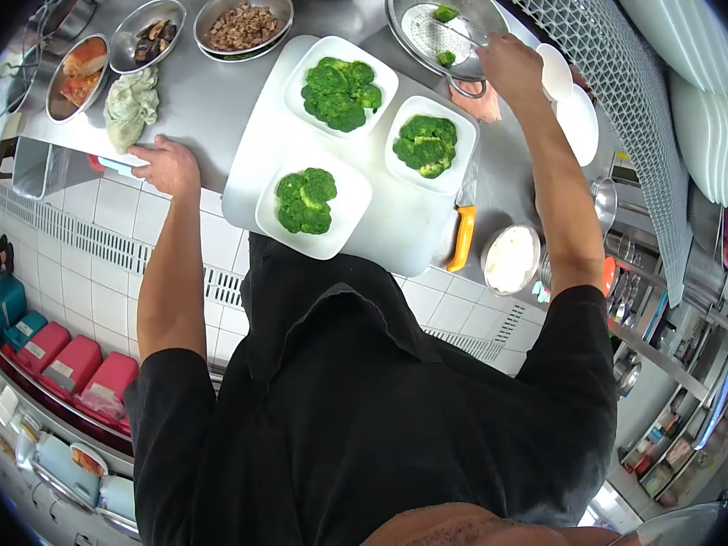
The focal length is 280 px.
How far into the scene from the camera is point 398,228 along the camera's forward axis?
0.506 meters

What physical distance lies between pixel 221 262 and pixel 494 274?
1.236 meters

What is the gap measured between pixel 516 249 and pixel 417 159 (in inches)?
12.16

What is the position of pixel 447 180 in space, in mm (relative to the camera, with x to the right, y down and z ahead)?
(143, -157, 444)

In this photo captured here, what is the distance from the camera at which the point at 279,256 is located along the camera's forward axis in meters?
0.451

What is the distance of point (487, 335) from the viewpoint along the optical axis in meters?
2.033

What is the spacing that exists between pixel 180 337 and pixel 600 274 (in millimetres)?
461

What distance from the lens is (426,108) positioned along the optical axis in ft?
1.290

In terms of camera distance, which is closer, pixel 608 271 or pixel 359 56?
pixel 359 56

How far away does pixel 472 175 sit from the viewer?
1.686 feet

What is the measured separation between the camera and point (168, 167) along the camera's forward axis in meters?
0.339

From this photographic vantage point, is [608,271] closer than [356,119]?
No

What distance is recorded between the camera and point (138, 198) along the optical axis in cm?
101.5

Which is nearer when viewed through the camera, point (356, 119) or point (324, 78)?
point (324, 78)

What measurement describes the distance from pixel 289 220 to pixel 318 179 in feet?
0.241

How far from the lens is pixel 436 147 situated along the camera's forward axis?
1.313 feet

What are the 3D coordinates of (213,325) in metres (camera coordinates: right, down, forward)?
(-0.845, 0.294, 1.381)

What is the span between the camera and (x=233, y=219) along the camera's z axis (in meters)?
0.408

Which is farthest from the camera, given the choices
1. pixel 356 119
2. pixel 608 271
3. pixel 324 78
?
pixel 608 271

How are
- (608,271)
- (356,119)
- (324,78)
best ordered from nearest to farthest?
(324,78)
(356,119)
(608,271)

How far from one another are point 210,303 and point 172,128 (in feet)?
3.835

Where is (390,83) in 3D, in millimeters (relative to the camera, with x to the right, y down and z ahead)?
(40, -294, 361)

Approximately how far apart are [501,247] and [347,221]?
331mm
